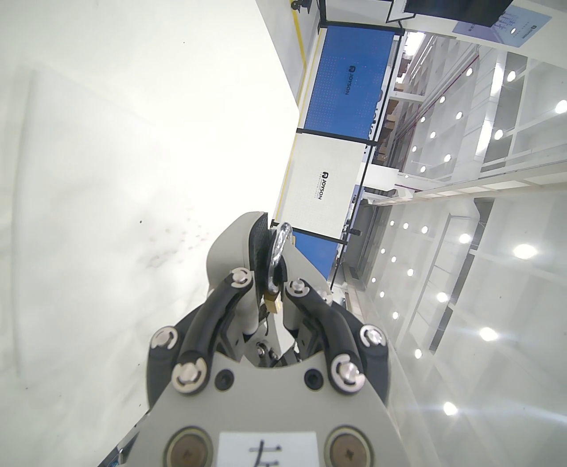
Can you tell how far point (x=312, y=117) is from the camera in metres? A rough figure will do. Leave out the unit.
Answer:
2.7
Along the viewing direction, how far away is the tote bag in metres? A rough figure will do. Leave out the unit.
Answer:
Not in frame.
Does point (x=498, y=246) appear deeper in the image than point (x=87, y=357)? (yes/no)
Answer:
Yes.
